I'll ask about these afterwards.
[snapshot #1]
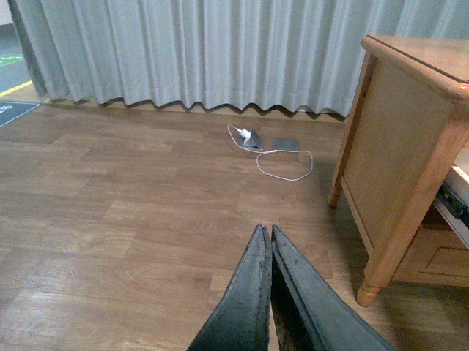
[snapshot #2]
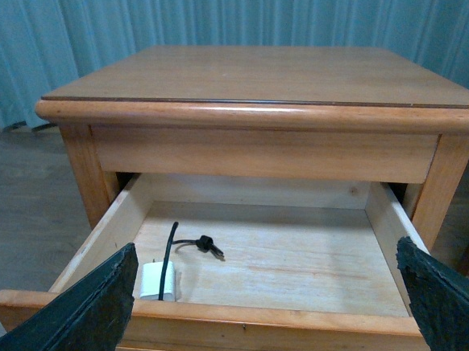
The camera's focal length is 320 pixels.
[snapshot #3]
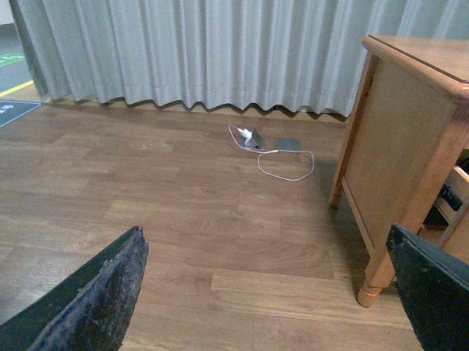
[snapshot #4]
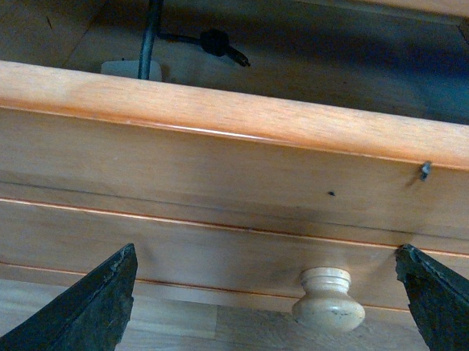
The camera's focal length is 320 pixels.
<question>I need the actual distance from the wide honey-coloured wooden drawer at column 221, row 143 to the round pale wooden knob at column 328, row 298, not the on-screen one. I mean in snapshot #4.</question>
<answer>2.5 inches</answer>
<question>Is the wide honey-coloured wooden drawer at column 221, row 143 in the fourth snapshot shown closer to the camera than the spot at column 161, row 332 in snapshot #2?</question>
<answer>yep</answer>
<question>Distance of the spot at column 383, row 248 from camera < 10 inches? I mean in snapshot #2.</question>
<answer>nope</answer>
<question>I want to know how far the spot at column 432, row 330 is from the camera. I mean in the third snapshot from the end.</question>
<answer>3.3 inches</answer>
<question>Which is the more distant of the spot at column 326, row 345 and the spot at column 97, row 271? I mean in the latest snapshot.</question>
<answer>the spot at column 326, row 345</answer>
